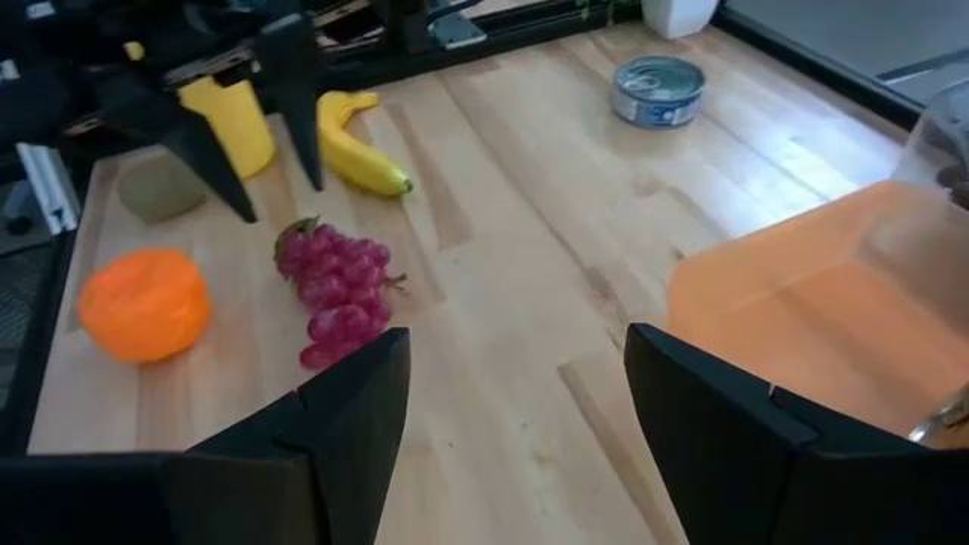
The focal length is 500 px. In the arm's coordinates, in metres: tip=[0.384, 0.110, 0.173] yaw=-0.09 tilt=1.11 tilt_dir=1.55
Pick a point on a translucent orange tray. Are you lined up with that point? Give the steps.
Translucent orange tray: at (822, 302)
Going straight down, the gripper lands: below the picture
Gap right in the picture ≈ 0.194 m
Gap up in the picture ≈ 0.145 m
Picture right, in the arm's axes = (cos(yaw), sin(yaw)) = (cos(-0.09), sin(-0.09)) = (0.996, -0.090)
Picture up, in the arm's axes = (-sin(yaw), cos(yaw)) = (0.090, 0.996)
Move = gap right * picture right + gap up * picture up = 0.194 * (0.996, -0.090) + 0.145 * (0.090, 0.996) = (0.206, 0.127) m
Goal = tip + move = (0.384, 0.110) + (0.206, 0.127) = (0.590, 0.237) m
Distance to move = sqrt(0.206^2 + 0.127^2) = 0.242 m
Lined up (within 0.02 m)? 0.242 >= 0.02, so no
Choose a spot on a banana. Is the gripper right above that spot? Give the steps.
Banana: at (358, 164)
Going straight down, the gripper lands: below the picture
Gap right in the picture ≈ -0.141 m
Gap up in the picture ≈ 0.296 m
Picture right, in the arm's axes = (cos(yaw), sin(yaw)) = (cos(-0.09), sin(-0.09)) = (0.996, -0.090)
Picture up, in the arm's axes = (-sin(yaw), cos(yaw)) = (0.090, 0.996)
Move = gap right * picture right + gap up * picture up = -0.141 * (0.996, -0.090) + 0.296 * (0.090, 0.996) = (-0.114, 0.308) m
Goal = tip + move = (0.384, 0.110) + (-0.114, 0.308) = (0.270, 0.418) m
Distance to move = sqrt((-0.114)^2 + 0.308^2) = 0.328 m
Lined up (within 0.02 m)? 0.328 >= 0.02, so no
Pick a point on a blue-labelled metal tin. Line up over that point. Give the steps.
Blue-labelled metal tin: at (657, 82)
Going straight down, the gripper lands: below the picture
Gap right in the picture ≈ 0.137 m
Gap up in the picture ≈ 0.391 m
Picture right, in the arm's axes = (cos(yaw), sin(yaw)) = (cos(-0.09), sin(-0.09)) = (0.996, -0.090)
Picture up, in the arm's axes = (-sin(yaw), cos(yaw)) = (0.090, 0.996)
Move = gap right * picture right + gap up * picture up = 0.137 * (0.996, -0.090) + 0.391 * (0.090, 0.996) = (0.172, 0.377) m
Goal = tip + move = (0.384, 0.110) + (0.172, 0.377) = (0.556, 0.487) m
Distance to move = sqrt(0.172^2 + 0.377^2) = 0.414 m
Lined up already (within 0.02 m)? 0.414 >= 0.02, so no
